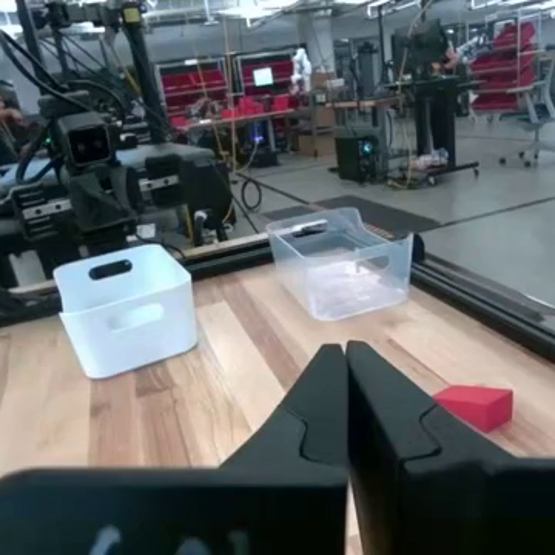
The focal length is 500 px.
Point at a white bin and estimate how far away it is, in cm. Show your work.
Location: (127, 301)
Opposite edges: (64, 326), (192, 294)
Size in pixels = √((192 - 64)² + (326 - 294)²) = 132 px
Physical size ≈ 12.9 cm
Depth = focal length · physical size / size in pixels = 500 · 12.9 / 132 = 48.9 cm
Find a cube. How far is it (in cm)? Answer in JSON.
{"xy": [480, 406], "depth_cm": 37.2}
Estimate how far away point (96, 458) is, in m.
0.40
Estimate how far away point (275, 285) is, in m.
0.71
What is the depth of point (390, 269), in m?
0.58
